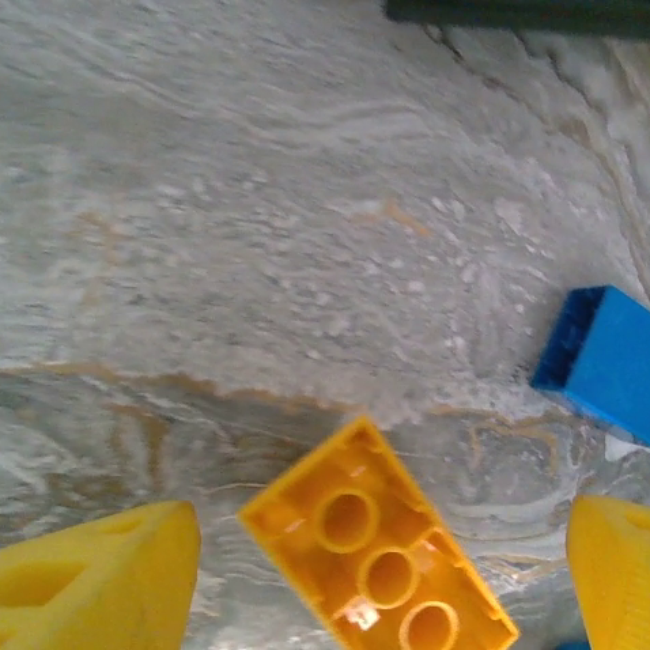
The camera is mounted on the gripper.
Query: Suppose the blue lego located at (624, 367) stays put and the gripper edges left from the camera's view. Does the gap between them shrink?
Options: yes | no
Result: no
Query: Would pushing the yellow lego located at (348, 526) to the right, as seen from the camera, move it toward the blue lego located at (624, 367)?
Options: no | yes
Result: yes
